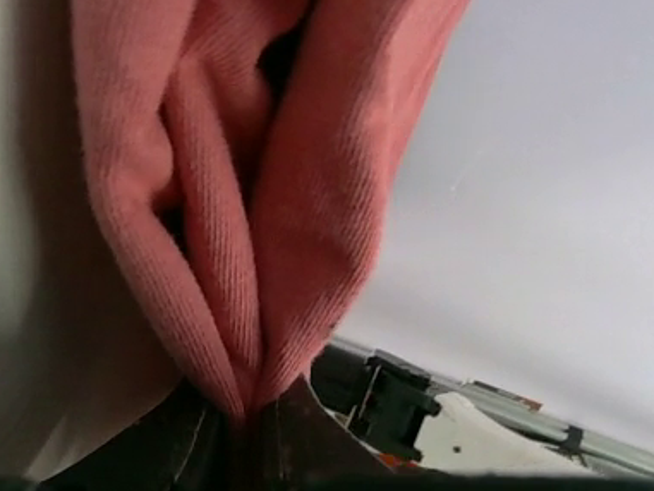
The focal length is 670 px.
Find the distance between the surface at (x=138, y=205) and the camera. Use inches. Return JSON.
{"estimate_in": 4.0}

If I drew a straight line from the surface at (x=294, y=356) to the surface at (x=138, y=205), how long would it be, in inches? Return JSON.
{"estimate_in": 1.5}

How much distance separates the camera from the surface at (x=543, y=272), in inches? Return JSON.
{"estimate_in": 35.5}

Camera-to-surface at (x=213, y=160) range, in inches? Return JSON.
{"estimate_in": 4.5}

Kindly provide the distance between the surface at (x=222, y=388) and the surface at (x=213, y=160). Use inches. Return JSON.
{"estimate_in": 1.5}

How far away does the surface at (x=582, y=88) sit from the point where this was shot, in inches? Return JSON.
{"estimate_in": 29.6}

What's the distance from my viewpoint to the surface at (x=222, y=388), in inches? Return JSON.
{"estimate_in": 4.3}

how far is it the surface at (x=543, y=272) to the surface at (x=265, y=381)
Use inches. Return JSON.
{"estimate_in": 33.0}

